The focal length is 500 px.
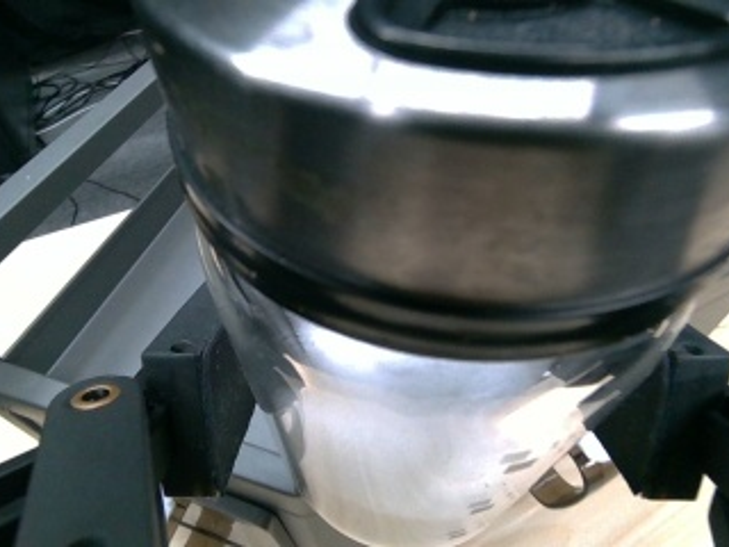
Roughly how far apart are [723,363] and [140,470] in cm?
8.0

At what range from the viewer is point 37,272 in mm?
400

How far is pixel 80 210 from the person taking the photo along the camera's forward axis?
4.188ft

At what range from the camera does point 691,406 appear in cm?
7.3

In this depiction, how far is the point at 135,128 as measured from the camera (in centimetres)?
21.1

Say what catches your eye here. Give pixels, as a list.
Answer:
- clear jar (431, 445)

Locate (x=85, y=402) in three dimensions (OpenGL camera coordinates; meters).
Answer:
(-0.037, -0.017, -0.066)

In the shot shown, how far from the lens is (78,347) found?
19.0cm

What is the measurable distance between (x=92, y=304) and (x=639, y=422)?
7.67 inches

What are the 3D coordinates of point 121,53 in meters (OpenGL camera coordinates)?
(-0.965, 0.875, -1.959)

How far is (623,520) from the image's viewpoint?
25.0 centimetres

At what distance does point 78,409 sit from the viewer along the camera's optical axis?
2.51 inches

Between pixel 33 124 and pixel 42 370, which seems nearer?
pixel 42 370

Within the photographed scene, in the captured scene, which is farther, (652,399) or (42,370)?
(42,370)

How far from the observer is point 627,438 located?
82 millimetres

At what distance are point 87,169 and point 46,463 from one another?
6.59 inches

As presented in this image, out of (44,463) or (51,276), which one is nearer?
(44,463)

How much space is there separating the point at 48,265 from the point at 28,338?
0.27 meters
